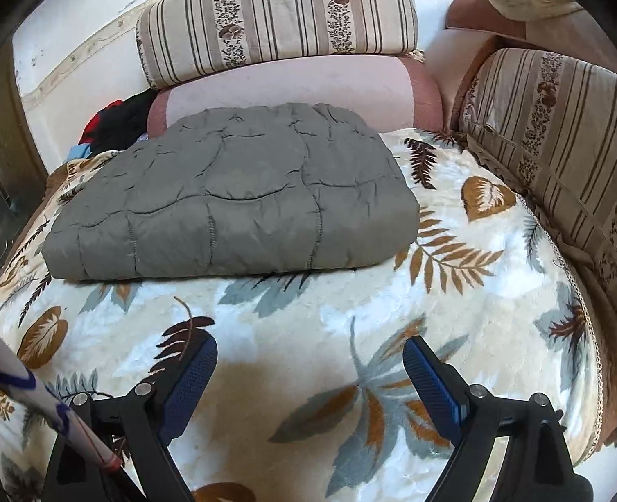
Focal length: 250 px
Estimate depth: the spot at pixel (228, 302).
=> 25 cm
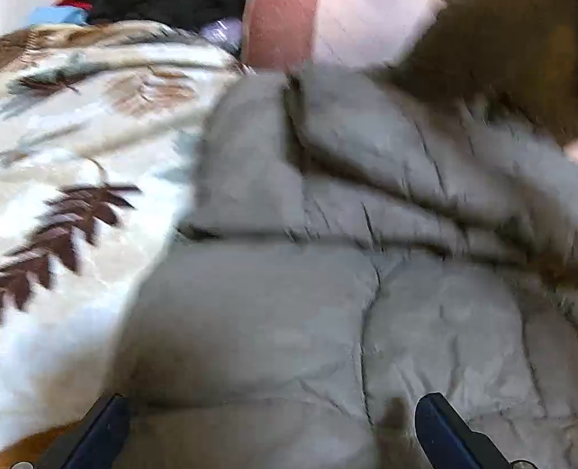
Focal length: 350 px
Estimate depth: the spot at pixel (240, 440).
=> 9 cm
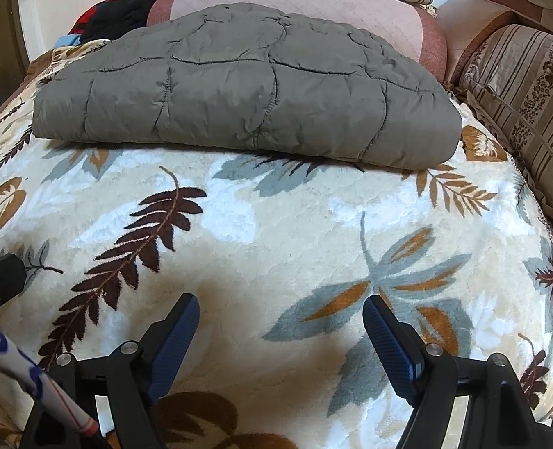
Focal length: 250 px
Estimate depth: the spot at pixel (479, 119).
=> 37 cm
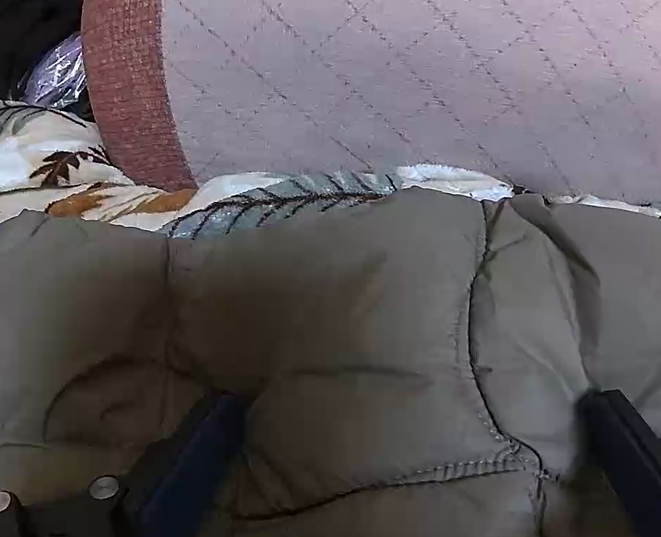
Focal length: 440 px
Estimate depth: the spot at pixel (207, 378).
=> 12 cm
